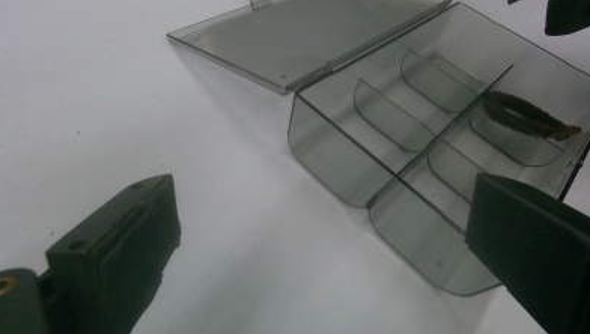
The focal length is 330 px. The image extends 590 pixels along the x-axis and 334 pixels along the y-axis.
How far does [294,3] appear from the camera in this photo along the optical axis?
0.294 meters

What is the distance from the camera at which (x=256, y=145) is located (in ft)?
0.639

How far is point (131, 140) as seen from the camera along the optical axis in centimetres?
18.2

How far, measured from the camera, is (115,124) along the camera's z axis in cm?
18.6

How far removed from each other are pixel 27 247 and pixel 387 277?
166 mm

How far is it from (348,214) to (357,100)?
0.261ft

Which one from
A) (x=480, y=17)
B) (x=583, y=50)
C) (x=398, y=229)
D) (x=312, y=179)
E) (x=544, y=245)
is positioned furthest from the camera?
(x=583, y=50)

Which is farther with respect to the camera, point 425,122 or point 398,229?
point 425,122

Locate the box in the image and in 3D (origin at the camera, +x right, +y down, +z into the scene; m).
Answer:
(333, 148), at (0.019, -0.009, 0.160)

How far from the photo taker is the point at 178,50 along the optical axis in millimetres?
231

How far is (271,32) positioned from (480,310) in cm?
23.4

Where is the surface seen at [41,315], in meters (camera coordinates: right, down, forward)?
(-0.040, 0.023, 0.051)

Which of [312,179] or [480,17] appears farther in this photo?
[480,17]

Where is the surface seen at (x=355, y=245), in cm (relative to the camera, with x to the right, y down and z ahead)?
(3.1, 4.1, 16.9)

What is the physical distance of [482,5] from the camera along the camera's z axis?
36.0cm

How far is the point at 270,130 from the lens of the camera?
0.203 m

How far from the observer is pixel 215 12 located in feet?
0.869

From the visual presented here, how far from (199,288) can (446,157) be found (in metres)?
0.167
